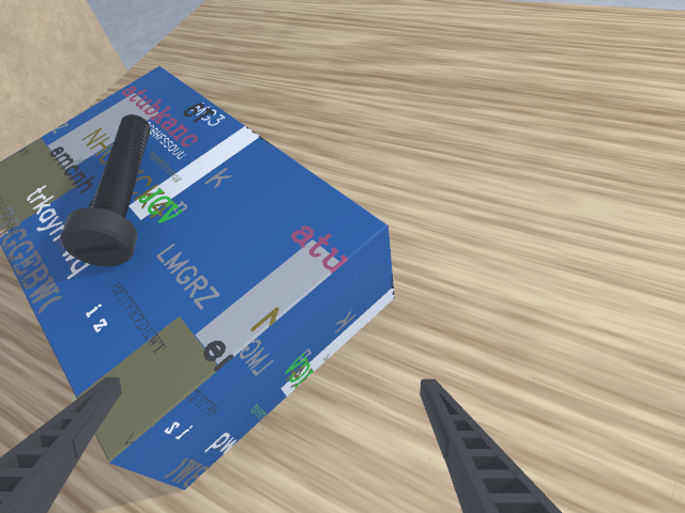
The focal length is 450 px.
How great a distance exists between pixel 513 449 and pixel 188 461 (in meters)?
0.14

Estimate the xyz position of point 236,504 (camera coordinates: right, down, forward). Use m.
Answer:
(-0.049, 0.114, 0.203)

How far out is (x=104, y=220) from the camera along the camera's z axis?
187mm

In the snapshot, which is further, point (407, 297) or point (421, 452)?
point (407, 297)

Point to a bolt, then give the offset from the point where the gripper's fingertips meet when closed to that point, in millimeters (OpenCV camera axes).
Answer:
(106, 228), offset (-79, -52, 49)

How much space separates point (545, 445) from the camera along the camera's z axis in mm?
202

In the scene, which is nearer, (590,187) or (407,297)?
(407,297)

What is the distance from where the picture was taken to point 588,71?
1.112ft

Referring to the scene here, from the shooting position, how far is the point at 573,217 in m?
0.27

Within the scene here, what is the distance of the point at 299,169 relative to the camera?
227 mm

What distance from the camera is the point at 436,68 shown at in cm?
36.7

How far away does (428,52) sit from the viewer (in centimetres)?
38.2

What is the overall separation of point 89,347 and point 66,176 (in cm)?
12.1

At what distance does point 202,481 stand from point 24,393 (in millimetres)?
127

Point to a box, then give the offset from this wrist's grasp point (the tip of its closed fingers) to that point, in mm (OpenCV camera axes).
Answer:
[196,277], offset (-43, -30, 61)

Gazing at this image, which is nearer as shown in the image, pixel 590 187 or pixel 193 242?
pixel 193 242

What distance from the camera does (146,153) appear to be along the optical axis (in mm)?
253

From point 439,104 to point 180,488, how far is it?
30.1 cm

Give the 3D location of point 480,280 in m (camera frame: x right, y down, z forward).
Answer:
(0.075, 0.013, 0.252)
